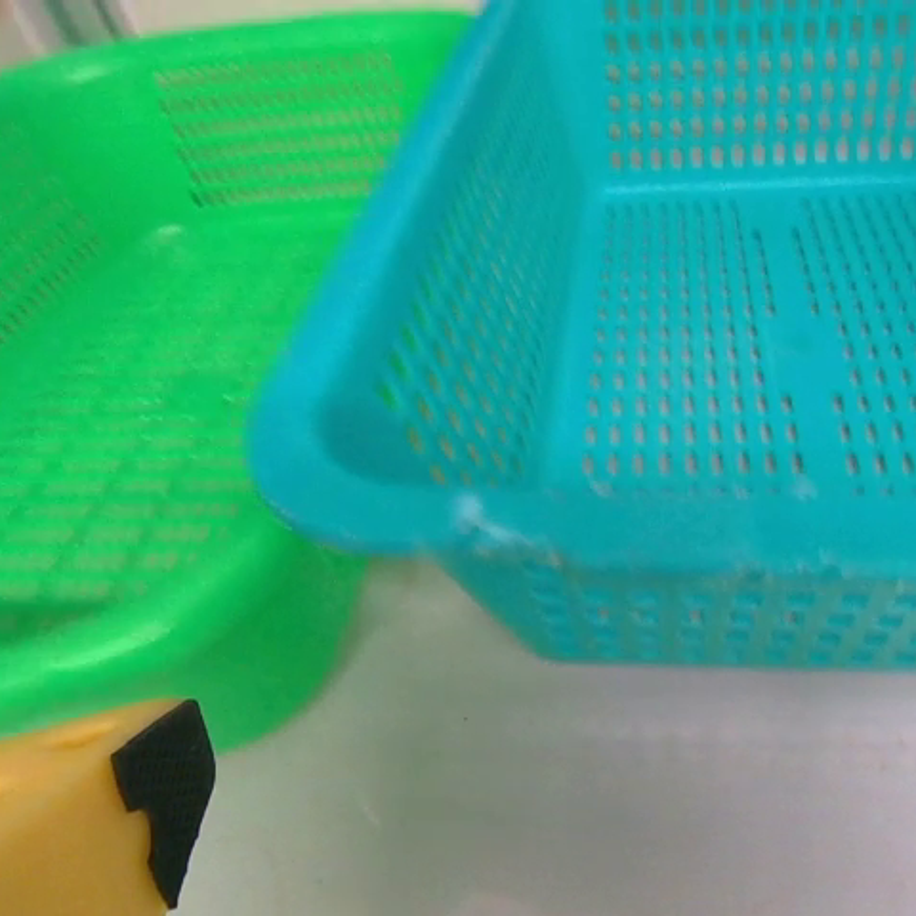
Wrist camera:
> Imagine arms parked at each side of the frame. Which arm, left or right, would need to stretch more to reach the teal basket at (739, 329)?
left
> Would panning the wrist camera slightly left bring the green basket at (161, 191) nearer the image centre?
yes
